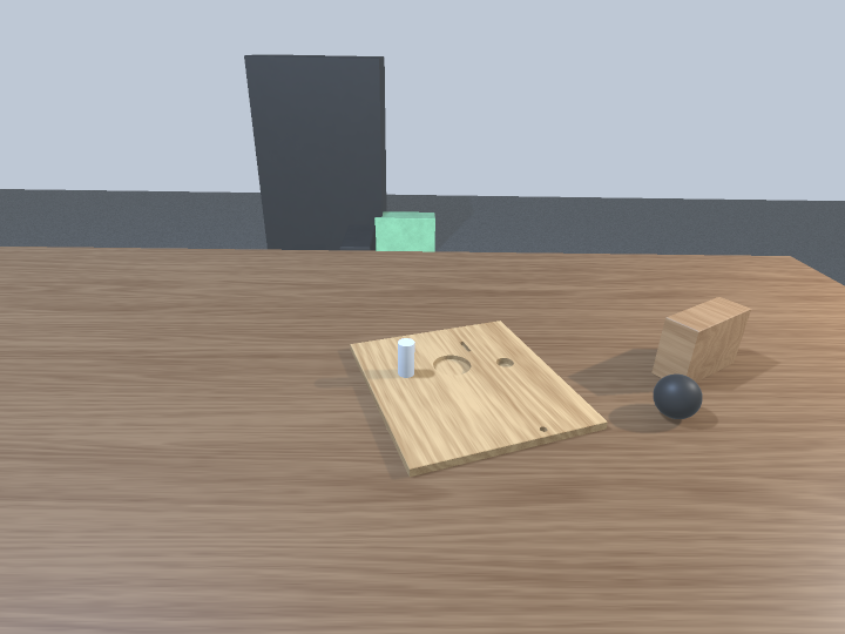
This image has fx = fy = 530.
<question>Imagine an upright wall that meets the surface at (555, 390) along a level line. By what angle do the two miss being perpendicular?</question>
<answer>0 deg</answer>
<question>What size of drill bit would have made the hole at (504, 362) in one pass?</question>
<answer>19 millimetres</answer>
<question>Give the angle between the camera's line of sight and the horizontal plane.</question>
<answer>27 deg</answer>
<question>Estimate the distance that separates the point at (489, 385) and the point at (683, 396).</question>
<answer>179 millimetres</answer>
